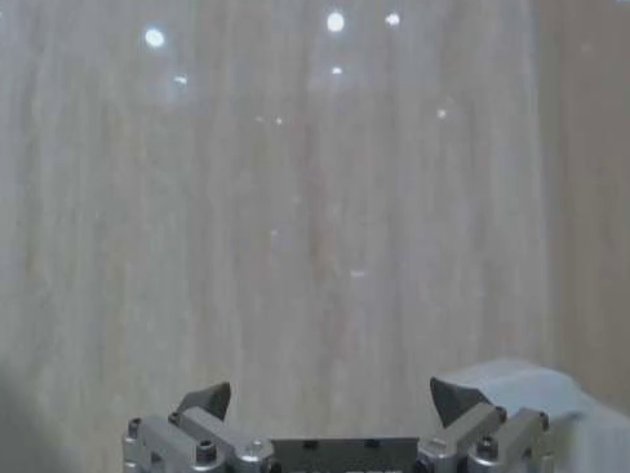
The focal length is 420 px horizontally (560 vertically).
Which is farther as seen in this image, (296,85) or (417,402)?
(296,85)

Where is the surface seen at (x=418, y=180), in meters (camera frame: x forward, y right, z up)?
(0.547, 0.135, 0.053)

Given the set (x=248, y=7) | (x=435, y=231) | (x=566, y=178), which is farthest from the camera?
(x=248, y=7)

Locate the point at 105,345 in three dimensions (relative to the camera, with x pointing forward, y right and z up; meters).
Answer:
(0.560, -0.281, -0.111)

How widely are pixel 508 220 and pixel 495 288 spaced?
67 mm

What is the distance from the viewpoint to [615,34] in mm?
394

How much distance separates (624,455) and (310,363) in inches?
12.79

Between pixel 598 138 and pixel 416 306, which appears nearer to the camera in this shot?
pixel 598 138

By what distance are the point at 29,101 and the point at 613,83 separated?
29.47 inches

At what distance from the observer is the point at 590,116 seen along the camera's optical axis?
1.405 ft

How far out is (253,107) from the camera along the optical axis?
1.926ft

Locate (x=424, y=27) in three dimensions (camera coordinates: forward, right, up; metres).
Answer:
(0.577, 0.148, 0.209)

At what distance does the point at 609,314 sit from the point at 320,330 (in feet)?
1.013

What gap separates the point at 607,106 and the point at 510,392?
226 mm

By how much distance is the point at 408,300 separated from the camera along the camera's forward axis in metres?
0.527

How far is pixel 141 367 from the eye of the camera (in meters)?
0.550

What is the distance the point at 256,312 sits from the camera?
54.5cm

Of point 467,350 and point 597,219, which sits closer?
point 597,219

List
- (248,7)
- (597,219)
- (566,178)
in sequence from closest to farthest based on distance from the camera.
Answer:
(597,219) < (566,178) < (248,7)

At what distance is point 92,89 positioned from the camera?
62.6cm

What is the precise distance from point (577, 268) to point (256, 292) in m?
0.375

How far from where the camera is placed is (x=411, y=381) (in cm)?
51.1

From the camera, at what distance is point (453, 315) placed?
1.700 feet
